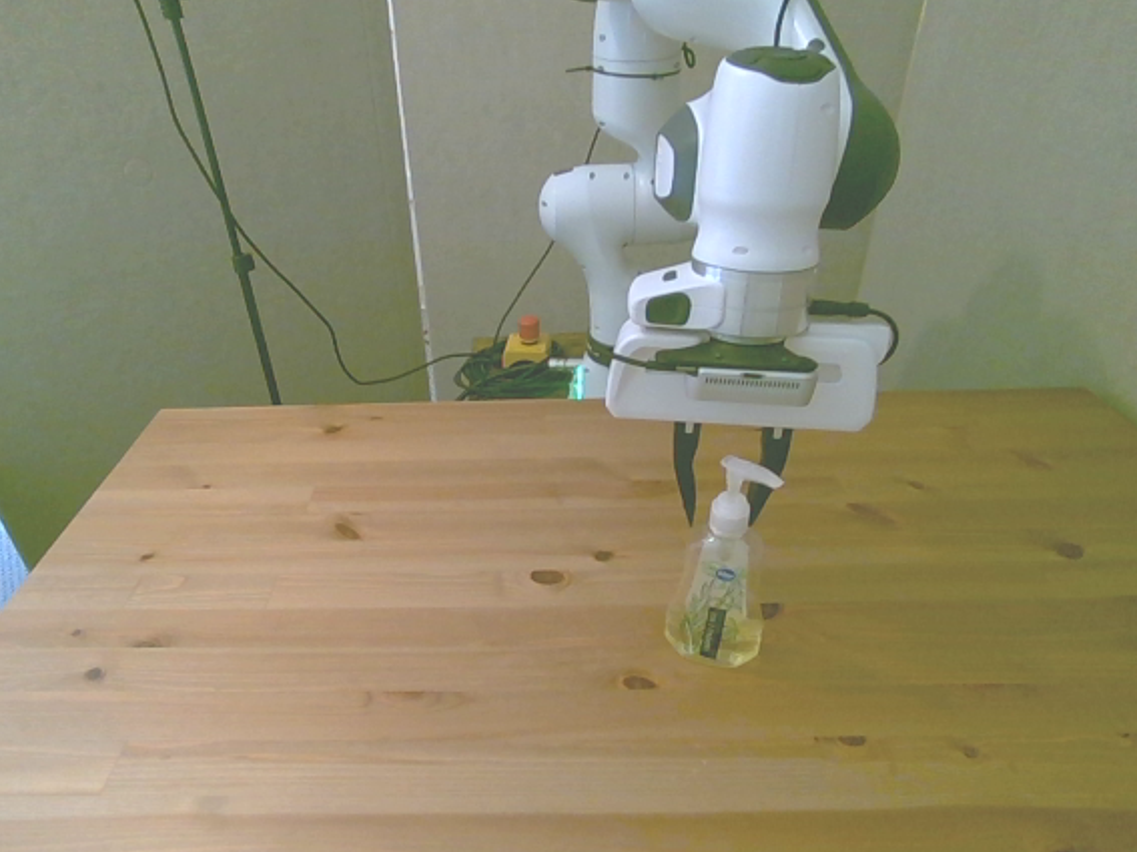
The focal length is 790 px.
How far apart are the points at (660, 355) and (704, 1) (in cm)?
32.4
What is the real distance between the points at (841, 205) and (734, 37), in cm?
20.7
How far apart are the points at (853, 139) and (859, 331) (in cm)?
14.0
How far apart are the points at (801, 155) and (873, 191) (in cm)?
12.8
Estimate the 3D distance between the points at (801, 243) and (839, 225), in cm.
11.8
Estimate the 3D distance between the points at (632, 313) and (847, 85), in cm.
25.6
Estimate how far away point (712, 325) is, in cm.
55.1
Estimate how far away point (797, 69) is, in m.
0.48
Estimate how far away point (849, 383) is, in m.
0.58
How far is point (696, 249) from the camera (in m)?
0.56
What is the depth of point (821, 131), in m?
0.49
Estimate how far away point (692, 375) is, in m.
0.59
